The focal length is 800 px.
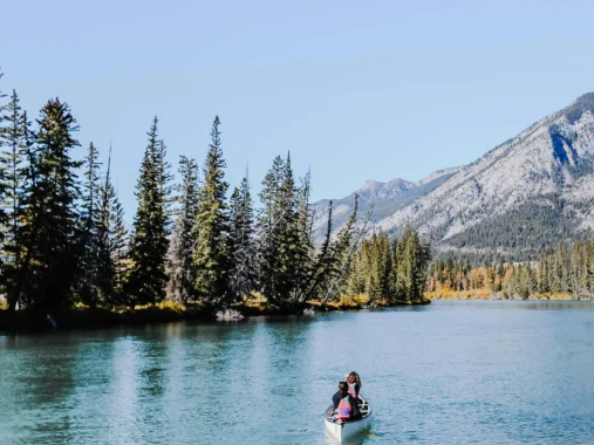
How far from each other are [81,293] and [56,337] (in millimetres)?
18648

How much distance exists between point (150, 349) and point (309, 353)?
33.9ft

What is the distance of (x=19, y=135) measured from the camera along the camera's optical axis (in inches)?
2891

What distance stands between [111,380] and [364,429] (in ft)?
55.2

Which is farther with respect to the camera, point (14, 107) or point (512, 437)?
point (14, 107)

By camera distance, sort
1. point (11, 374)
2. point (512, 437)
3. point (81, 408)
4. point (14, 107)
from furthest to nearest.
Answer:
point (14, 107), point (11, 374), point (81, 408), point (512, 437)

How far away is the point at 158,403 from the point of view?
3099cm

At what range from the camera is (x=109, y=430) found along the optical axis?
25.7m

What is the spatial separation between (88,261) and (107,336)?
18886 mm

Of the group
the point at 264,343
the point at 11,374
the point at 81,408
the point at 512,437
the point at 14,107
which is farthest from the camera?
the point at 14,107

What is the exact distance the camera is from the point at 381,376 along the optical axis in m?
39.6

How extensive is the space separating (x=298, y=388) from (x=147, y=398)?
6781 millimetres

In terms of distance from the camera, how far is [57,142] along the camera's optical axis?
250ft

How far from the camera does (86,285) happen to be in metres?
79.0

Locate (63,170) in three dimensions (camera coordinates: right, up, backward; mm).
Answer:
(-21161, 4656, -76543)

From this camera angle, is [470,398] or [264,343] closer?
[470,398]

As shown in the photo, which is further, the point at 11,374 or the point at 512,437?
the point at 11,374

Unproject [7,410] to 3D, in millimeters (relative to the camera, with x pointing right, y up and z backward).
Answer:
(-9986, -6579, -28738)

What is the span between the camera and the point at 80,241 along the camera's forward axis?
77107 mm

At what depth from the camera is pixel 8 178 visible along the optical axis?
72.4 meters

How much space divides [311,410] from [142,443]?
25.6 ft

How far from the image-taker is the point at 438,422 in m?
26.7

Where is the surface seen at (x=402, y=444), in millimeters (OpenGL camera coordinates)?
(3125, -6597, -23227)
